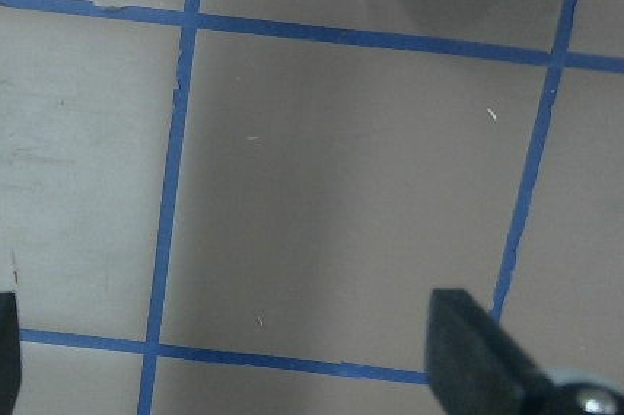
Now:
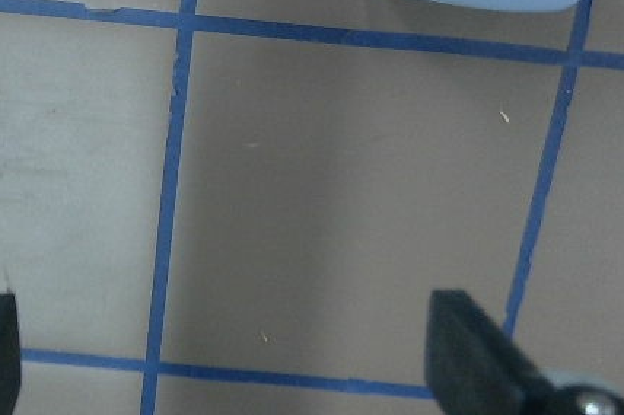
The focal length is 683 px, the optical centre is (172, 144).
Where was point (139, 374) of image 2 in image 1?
[138, 356]
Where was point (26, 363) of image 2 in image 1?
[30, 346]
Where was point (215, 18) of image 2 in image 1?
[217, 16]
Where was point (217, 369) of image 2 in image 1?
[215, 353]
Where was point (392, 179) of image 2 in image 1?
[384, 173]
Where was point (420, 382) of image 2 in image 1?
[413, 369]
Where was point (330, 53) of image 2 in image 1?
[326, 51]
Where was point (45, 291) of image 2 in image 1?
[51, 276]
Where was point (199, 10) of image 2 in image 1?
[202, 9]
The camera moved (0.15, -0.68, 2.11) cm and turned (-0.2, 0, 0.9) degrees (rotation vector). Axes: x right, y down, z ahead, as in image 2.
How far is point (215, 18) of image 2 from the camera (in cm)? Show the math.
In image 1: (217, 16)
Lens distortion: small
With the camera's turn undone = (217, 16) rotated by (0.2, 0, -0.9) degrees = (215, 13)
Shift in y = 13 - 18 = -5 px, too small to triangulate
Estimated depth ≈ 42.0 cm
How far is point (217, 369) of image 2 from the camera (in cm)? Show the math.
In image 1: (215, 353)
Lens distortion: small
With the camera's turn undone = (215, 353) rotated by (0.2, 0, -0.9) degrees = (218, 350)
Shift in y = 350 - 369 = -19 px
Pixels from centre = 350 - 144 = 206 px
Depth = (focal length * move down - pixels from centre * move ahead) / shift = (683 * (-0.68) - 206 * 2.11) / (-19) = (-464.44 - 434.66) / (-19) = -899.1 / (-19) = 47.3 cm
